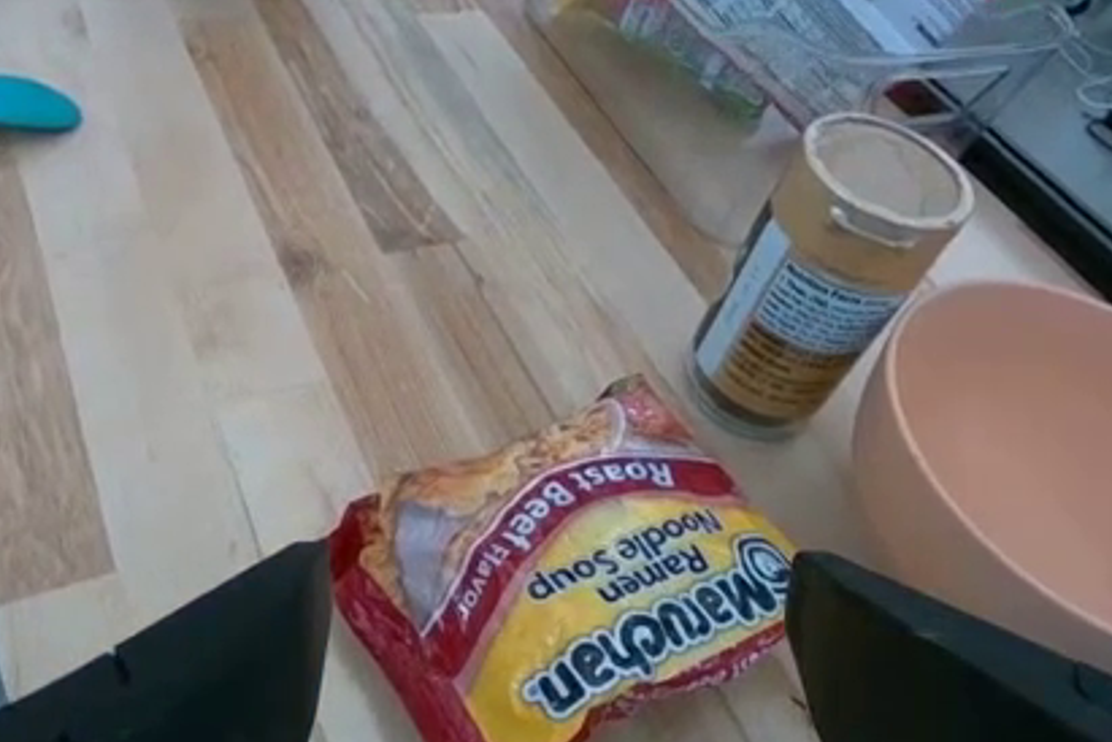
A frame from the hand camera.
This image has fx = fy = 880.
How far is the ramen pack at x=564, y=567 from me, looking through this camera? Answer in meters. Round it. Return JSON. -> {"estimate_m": 0.24}
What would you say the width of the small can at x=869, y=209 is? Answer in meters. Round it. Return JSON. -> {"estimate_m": 0.05}
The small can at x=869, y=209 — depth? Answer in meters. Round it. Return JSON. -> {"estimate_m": 0.26}
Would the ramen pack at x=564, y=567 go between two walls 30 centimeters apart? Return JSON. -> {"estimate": true}
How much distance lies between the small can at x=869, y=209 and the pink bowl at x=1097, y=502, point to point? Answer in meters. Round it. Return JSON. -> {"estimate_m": 0.16}
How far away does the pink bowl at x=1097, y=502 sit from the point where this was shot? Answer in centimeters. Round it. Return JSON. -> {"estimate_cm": 33}
